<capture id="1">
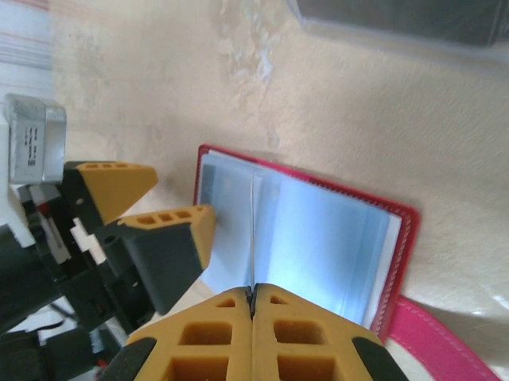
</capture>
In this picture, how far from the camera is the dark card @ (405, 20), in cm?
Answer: 12.9
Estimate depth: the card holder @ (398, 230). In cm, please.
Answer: 13.8
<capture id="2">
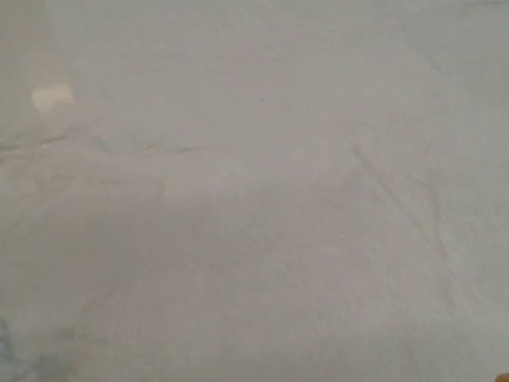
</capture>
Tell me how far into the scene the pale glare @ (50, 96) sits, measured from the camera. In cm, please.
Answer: 25.7
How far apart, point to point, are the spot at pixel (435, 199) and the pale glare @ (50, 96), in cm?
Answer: 18.6
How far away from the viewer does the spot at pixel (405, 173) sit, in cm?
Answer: 21.3
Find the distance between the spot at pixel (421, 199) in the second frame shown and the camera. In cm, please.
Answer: 20.3
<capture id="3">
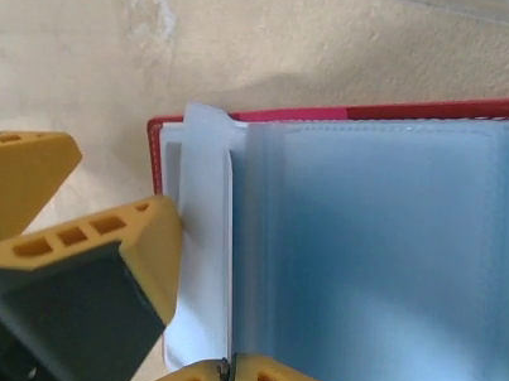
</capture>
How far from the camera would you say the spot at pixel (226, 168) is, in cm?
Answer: 14.9
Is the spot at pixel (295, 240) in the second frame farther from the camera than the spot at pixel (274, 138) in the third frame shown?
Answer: yes
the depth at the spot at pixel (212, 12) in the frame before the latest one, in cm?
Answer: 30.8
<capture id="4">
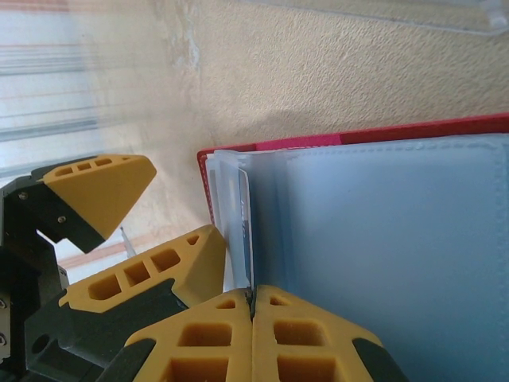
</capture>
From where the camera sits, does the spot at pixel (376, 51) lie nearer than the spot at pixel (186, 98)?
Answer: yes
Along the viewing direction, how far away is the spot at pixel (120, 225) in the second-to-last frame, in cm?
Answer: 15.4
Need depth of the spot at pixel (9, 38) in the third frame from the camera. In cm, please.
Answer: 35.9
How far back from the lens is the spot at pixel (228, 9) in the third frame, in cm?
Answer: 14.9
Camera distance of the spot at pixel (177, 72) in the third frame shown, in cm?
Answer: 17.8
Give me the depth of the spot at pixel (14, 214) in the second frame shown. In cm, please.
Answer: 20.3
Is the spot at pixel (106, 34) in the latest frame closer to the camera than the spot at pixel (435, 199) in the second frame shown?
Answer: no
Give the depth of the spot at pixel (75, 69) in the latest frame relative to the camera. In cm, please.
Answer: 61.9
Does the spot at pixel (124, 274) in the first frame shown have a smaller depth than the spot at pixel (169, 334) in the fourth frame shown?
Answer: no
